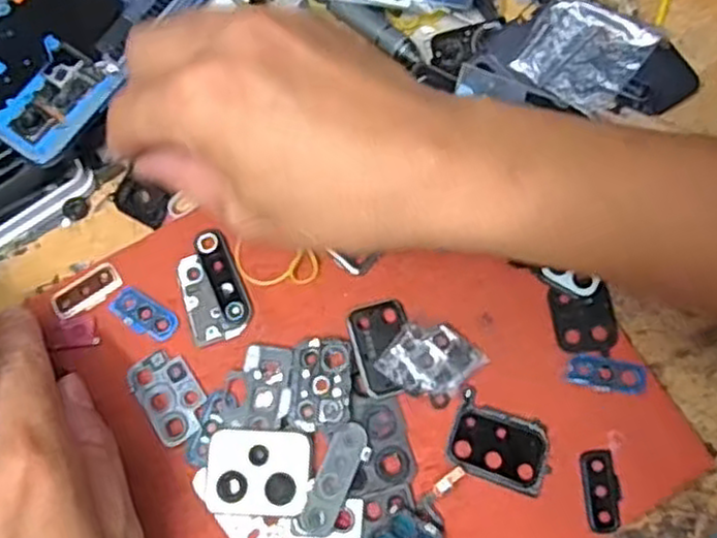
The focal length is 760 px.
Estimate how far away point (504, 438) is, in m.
0.297
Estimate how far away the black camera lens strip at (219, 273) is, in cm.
32.7
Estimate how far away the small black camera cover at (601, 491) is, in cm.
29.2
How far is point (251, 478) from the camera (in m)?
0.296
